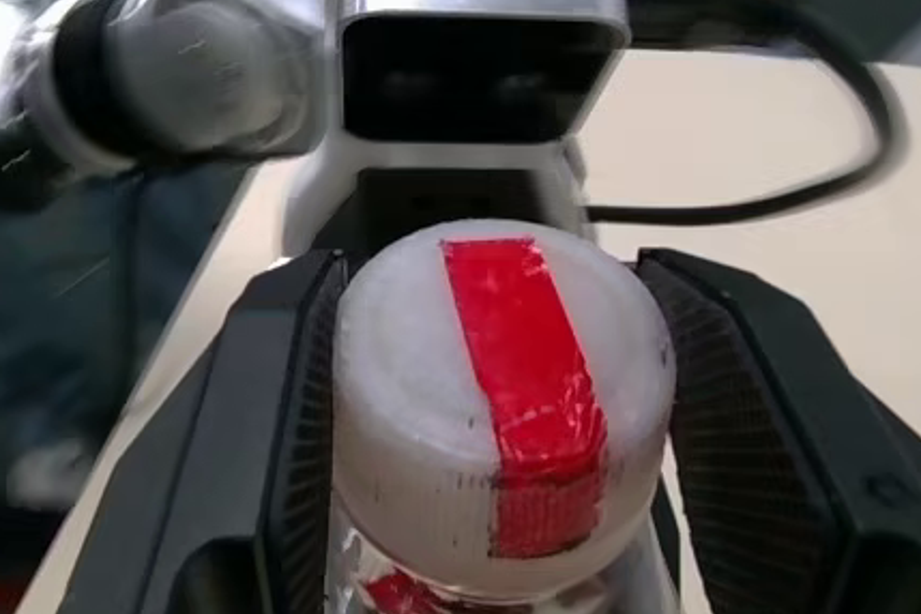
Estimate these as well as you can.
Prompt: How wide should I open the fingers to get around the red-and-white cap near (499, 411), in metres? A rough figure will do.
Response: 0.03

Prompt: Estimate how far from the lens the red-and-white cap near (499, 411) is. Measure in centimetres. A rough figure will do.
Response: 8

